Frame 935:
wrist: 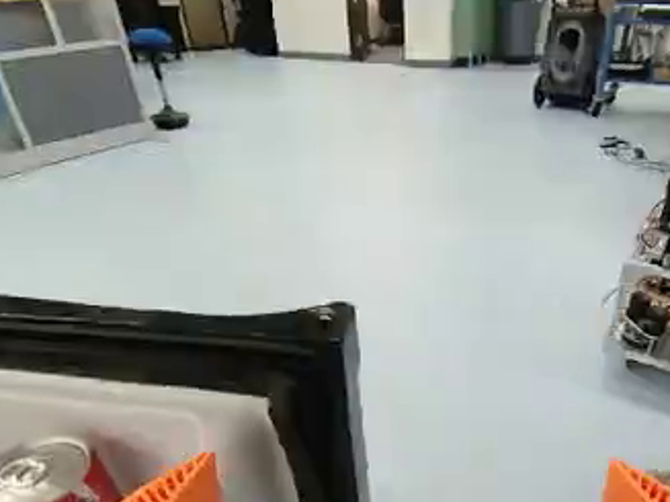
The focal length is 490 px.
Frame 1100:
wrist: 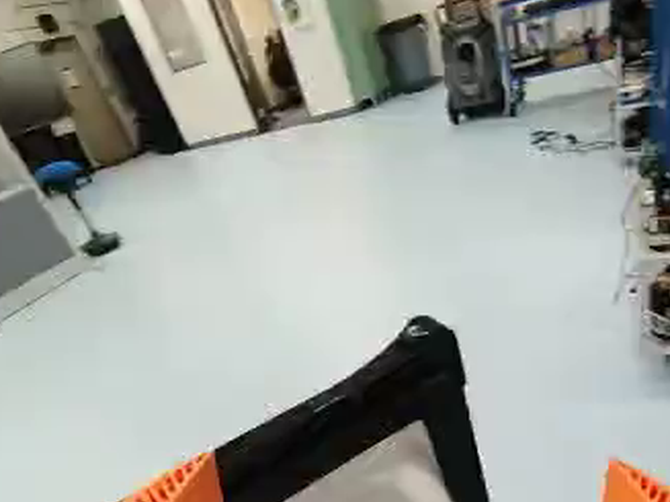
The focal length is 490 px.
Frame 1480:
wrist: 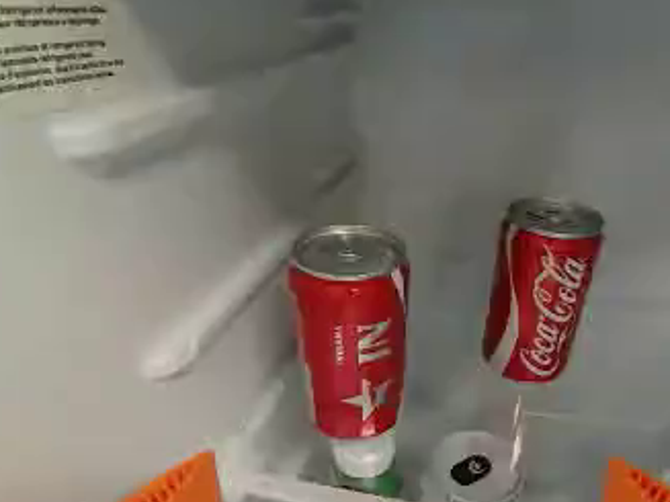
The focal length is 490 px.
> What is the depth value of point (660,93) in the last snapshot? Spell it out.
Thirty-four centimetres
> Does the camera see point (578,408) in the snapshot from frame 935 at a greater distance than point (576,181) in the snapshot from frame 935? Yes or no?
No
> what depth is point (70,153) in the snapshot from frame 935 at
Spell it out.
Three hundred eighty-seven centimetres
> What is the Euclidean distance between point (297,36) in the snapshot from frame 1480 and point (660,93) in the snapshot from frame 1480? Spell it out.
Twenty-five centimetres
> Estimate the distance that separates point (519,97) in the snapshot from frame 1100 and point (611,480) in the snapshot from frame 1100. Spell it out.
Four hundred eighty-seven centimetres
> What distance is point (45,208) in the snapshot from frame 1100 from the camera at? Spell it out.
Three hundred eighty centimetres
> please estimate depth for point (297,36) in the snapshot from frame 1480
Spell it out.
Thirty-one centimetres
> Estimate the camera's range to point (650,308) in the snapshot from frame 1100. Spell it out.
One hundred eighteen centimetres
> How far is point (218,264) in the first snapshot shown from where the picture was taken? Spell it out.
Two hundred seventeen centimetres
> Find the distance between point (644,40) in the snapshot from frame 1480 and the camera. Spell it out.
Thirty-three centimetres
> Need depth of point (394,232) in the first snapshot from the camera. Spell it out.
Two hundred thirty-three centimetres
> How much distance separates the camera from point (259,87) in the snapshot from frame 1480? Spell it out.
Twenty-seven centimetres
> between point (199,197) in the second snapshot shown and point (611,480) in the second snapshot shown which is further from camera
Point (199,197) in the second snapshot shown
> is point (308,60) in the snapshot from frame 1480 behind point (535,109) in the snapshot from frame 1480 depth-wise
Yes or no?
No
